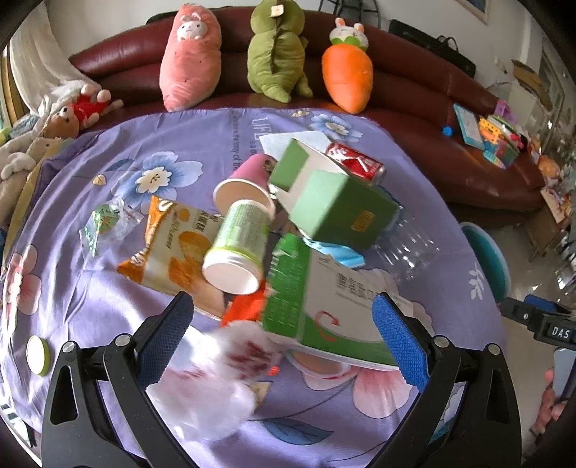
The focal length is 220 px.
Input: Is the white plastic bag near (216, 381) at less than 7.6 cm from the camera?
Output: No.
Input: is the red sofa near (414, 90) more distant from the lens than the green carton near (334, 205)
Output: Yes.
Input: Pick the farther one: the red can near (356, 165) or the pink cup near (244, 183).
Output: The more distant is the red can.
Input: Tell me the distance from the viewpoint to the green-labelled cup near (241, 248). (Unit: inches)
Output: About 7.6 in.
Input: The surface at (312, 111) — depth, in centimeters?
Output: Looks like 52.7 cm.
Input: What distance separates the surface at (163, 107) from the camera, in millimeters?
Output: 698 mm.
